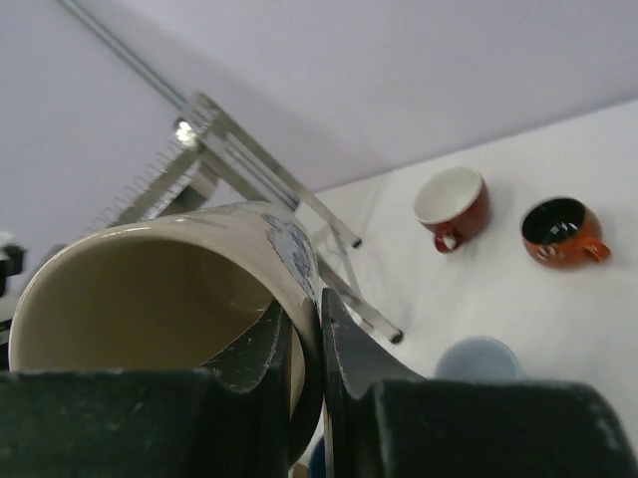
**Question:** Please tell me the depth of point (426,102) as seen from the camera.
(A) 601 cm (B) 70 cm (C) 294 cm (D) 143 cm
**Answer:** (B) 70 cm

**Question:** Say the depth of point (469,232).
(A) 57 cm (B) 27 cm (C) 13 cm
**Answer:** (A) 57 cm

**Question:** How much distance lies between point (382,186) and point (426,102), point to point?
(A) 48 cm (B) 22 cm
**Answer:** (B) 22 cm

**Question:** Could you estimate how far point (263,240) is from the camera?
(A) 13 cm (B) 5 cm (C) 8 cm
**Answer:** (A) 13 cm

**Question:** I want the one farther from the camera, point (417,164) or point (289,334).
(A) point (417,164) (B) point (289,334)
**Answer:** (A) point (417,164)

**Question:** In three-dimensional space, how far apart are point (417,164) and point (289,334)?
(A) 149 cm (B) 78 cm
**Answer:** (B) 78 cm

